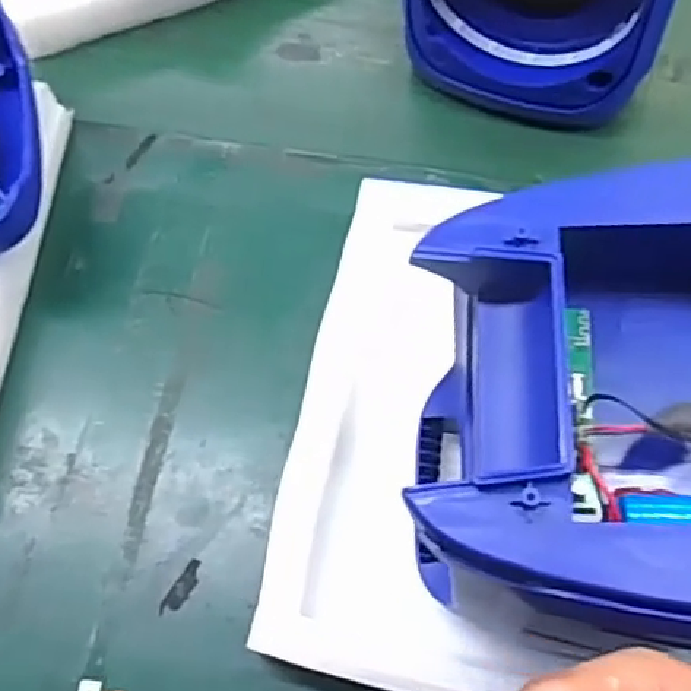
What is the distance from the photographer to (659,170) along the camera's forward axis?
323mm

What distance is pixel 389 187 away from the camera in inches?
21.46

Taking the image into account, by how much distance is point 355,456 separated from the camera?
507 millimetres

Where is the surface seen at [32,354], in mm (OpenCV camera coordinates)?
(-202, 5, 567)

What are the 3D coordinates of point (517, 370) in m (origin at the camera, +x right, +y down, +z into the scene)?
(0.063, 0.009, 0.315)

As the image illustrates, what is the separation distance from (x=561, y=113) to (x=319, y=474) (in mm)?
308

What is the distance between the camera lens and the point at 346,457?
506 millimetres

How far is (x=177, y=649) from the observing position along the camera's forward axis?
487mm

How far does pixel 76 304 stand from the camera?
1.893ft

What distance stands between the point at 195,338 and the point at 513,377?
293 millimetres

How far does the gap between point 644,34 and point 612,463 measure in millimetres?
313

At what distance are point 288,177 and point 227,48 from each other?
19.9 cm

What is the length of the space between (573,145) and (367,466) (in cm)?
30.2

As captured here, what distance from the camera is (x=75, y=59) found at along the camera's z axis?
2.248 feet

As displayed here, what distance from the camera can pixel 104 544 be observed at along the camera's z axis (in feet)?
1.678

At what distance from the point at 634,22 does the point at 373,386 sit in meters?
0.279

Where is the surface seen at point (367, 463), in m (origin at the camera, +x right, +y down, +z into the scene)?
(0.013, 0.068, 0.508)

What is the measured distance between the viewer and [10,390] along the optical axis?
55.9 centimetres
